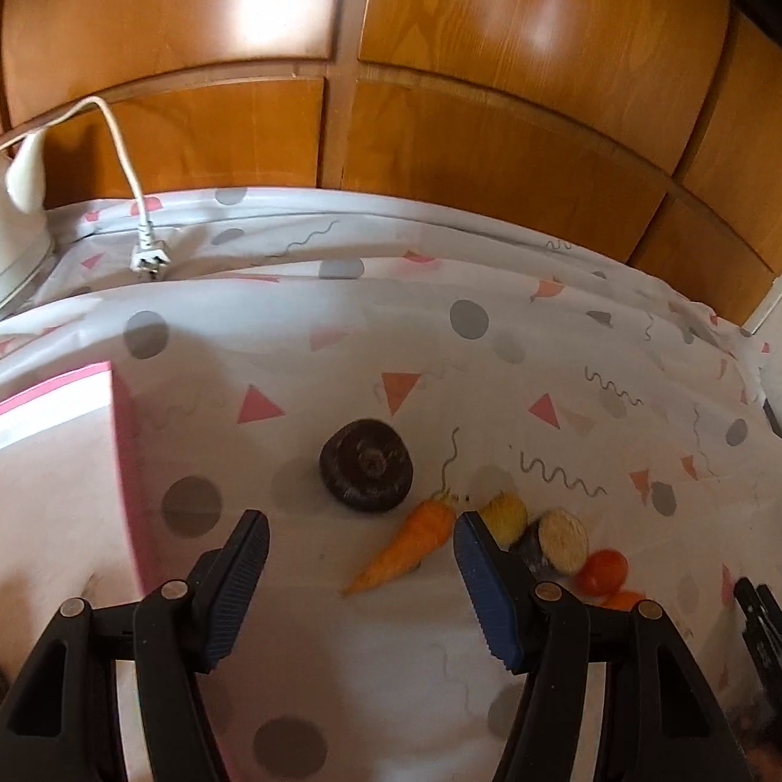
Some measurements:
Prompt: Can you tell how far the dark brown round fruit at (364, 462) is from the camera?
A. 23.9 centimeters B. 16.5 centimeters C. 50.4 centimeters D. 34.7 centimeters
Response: B

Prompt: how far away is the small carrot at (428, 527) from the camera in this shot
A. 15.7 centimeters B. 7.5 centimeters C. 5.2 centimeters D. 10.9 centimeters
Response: A

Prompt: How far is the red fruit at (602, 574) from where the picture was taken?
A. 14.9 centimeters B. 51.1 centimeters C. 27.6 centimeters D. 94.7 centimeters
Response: A

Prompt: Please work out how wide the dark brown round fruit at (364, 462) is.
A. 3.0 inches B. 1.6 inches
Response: B

